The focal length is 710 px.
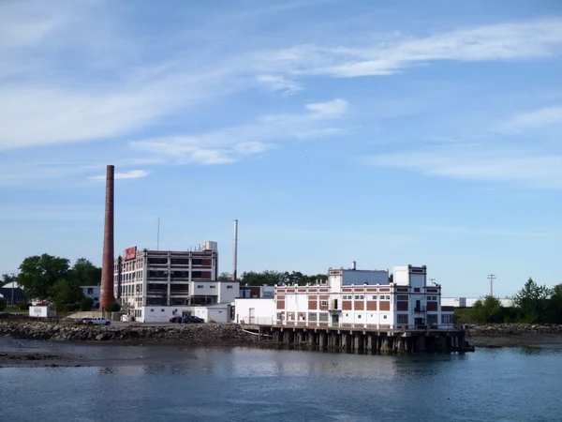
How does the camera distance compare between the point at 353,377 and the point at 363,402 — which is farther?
the point at 353,377

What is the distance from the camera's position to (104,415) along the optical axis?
51.2 m

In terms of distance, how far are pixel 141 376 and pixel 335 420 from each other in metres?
25.0

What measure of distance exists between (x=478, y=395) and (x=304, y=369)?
20655mm

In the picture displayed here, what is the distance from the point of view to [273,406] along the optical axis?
5550 cm

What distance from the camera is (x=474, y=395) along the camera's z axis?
62.6 metres

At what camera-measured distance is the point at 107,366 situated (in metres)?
75.9

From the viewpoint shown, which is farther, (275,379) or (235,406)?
(275,379)

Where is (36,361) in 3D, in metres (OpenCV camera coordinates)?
(-26.60, 16.39, 77.56)

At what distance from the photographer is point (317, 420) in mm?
50938

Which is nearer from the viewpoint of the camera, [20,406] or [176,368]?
[20,406]

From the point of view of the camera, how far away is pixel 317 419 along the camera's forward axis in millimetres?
51250

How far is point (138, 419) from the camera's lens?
1976 inches

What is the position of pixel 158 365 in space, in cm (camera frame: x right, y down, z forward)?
(-1332, 1680, 7756)

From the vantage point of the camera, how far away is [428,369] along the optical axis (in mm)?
77188

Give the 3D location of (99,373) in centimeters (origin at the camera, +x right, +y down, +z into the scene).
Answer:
(-1786, 1602, 7012)

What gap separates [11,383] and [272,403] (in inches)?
953

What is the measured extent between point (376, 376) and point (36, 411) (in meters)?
33.3

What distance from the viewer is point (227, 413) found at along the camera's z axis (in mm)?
52812

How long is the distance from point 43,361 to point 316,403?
117 feet

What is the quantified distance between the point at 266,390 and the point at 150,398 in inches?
416
